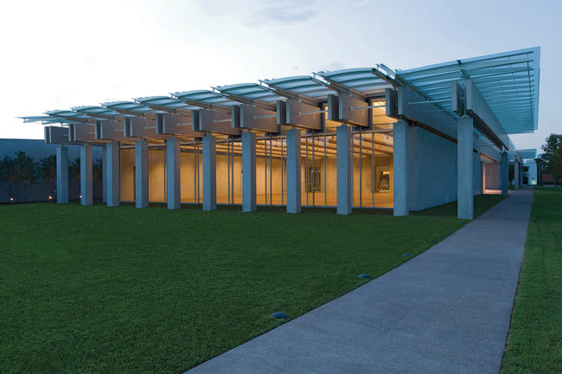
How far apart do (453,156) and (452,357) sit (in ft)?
91.6

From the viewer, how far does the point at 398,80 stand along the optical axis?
1636 centimetres

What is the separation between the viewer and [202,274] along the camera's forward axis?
23.3 feet

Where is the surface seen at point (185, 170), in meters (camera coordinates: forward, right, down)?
(28.56, -6.74, -1.19)

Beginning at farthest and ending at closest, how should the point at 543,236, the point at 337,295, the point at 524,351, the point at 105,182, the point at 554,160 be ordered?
the point at 554,160
the point at 105,182
the point at 543,236
the point at 337,295
the point at 524,351

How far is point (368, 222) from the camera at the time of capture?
49.3ft

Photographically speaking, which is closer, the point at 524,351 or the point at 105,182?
the point at 524,351

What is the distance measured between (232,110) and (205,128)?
2186mm

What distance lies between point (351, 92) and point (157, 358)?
16394mm

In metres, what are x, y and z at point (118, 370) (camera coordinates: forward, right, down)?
(3.47, -1.39, 1.57)

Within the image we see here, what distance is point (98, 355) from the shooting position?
12.4 ft

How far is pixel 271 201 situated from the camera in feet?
80.7

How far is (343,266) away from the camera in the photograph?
7684 millimetres

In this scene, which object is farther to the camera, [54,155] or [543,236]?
[54,155]

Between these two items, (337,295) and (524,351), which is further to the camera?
(337,295)

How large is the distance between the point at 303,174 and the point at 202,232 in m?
11.9

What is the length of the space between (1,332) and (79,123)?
2710 cm

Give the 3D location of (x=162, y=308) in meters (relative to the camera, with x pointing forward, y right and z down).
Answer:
(5.21, -1.52, 1.56)

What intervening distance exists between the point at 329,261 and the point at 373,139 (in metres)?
13.9

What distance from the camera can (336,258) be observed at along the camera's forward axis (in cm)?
848

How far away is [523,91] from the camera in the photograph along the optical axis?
1938 centimetres

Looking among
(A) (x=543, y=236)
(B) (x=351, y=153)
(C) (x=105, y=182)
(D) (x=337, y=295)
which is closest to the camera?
(D) (x=337, y=295)

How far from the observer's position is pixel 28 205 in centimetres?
2836
